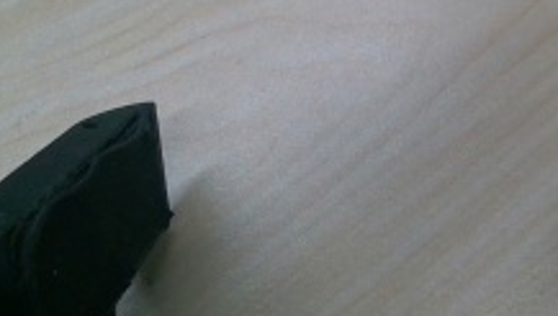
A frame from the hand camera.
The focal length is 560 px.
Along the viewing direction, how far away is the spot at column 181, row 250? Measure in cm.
10.2cm

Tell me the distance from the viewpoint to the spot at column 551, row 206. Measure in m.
0.094m

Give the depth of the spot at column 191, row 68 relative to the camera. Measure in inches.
4.6in

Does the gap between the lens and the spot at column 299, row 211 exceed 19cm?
no

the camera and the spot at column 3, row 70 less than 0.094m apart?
no

